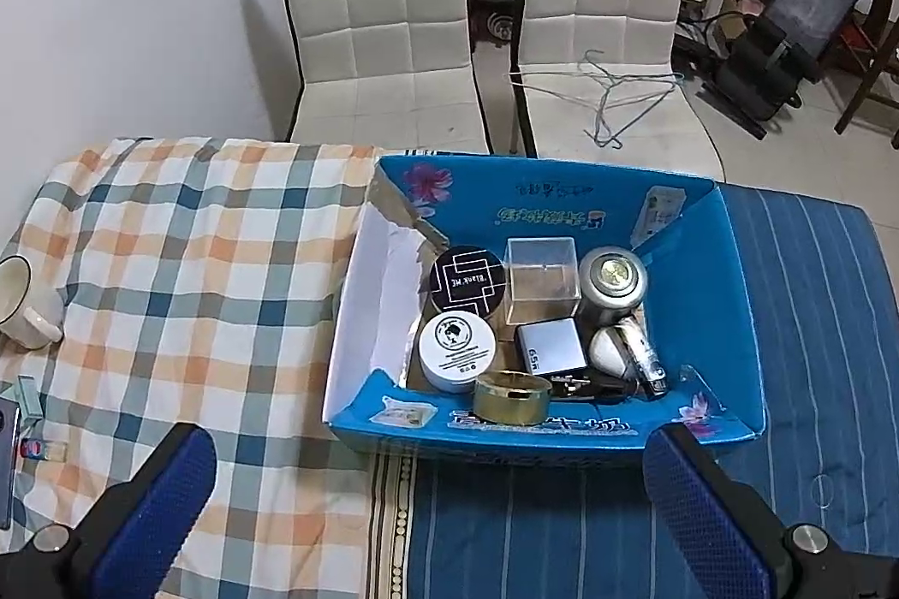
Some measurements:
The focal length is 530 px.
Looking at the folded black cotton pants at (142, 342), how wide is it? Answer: I don't see the folded black cotton pants anywhere in the frame.
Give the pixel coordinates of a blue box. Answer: (723, 291)
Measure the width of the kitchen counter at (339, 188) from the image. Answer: I can't see the kitchen counter here.
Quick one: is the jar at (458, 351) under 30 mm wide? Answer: Nope
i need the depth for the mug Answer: 488 mm.
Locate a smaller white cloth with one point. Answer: There isn't a smaller white cloth in this view.
